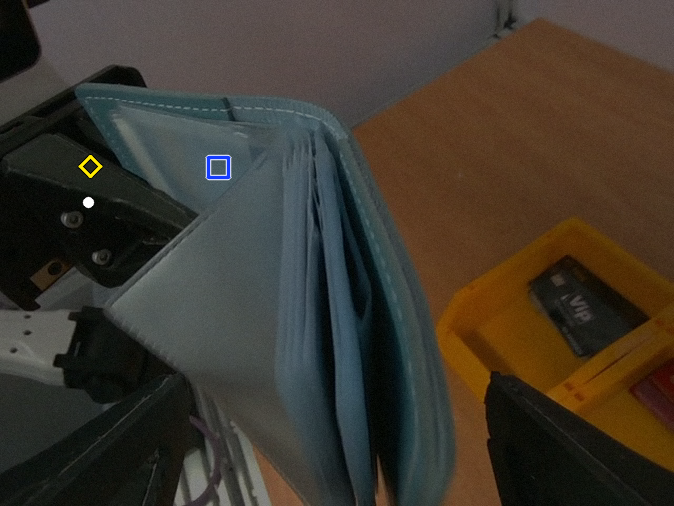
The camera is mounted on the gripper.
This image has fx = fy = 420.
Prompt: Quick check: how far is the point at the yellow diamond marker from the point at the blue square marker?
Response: ~6 centimetres

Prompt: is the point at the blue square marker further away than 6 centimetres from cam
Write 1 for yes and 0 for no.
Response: 1

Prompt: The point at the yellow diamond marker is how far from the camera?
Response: ~14 centimetres

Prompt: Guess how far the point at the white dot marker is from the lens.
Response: ~14 centimetres

